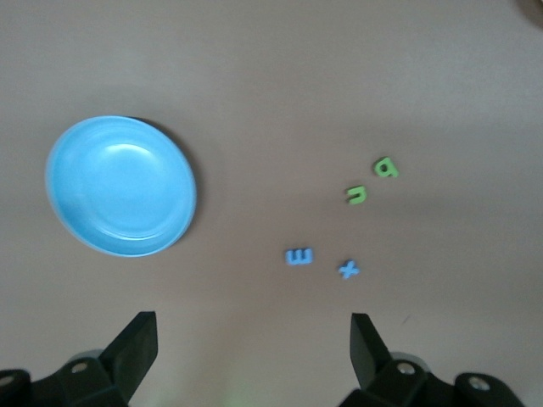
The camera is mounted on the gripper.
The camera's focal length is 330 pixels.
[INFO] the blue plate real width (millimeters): 202
